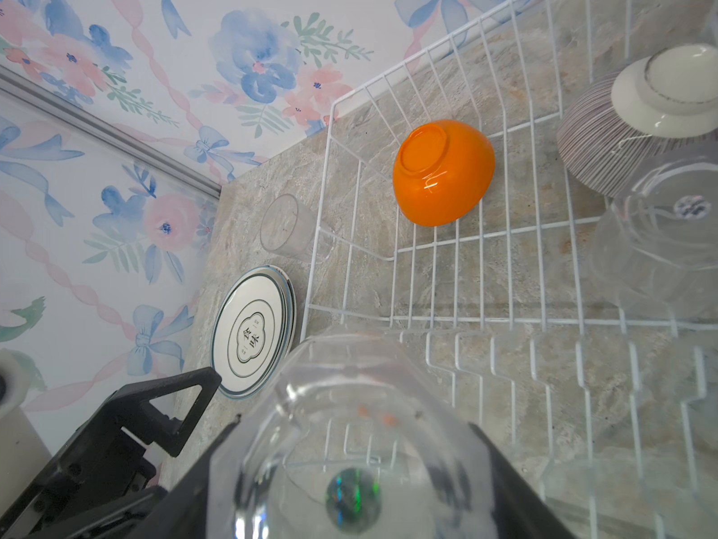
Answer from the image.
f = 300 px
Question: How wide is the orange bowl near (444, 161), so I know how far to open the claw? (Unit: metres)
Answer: 0.100

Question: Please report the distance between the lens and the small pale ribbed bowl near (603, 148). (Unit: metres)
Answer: 0.226

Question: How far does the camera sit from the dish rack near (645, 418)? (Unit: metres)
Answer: 0.223

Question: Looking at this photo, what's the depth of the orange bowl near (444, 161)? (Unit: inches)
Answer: 11.9

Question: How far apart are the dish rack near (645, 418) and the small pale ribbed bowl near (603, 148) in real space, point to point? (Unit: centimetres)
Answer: 19.0

